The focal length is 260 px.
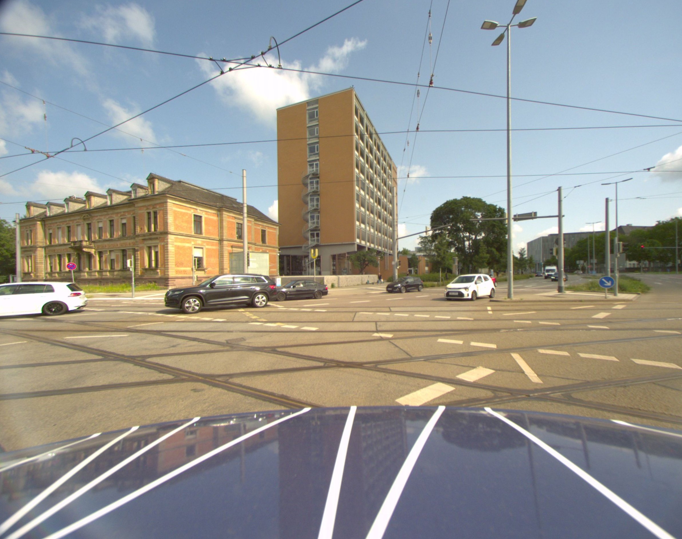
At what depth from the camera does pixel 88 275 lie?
38.8 m

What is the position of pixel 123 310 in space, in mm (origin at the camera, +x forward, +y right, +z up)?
(13539, -10767, -2054)

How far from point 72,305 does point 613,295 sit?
28.7 metres

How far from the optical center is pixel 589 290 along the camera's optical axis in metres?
17.8

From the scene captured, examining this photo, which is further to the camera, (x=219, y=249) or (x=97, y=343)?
(x=219, y=249)

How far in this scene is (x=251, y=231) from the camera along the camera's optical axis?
1637 inches

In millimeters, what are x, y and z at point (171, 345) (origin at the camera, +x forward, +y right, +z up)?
(6598, -4126, -1863)

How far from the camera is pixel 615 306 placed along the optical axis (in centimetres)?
1078

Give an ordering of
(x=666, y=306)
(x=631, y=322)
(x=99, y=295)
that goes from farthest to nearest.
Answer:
1. (x=99, y=295)
2. (x=666, y=306)
3. (x=631, y=322)

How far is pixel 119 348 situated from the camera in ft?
20.6

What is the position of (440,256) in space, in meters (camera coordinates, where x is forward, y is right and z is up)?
(31.55, 12.29, 1.63)

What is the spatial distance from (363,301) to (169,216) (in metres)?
26.5

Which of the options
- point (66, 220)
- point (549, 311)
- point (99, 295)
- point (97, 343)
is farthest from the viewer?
point (66, 220)

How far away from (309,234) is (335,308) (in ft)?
137

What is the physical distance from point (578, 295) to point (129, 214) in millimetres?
46572

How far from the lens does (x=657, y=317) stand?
26.9ft

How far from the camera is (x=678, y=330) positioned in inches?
255

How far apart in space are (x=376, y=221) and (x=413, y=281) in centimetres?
4445

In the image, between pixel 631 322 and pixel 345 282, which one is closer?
pixel 631 322

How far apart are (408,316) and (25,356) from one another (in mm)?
9910

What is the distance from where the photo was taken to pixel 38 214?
44.5 metres

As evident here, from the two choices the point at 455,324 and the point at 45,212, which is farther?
the point at 45,212

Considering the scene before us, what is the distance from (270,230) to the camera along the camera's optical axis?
46693 mm
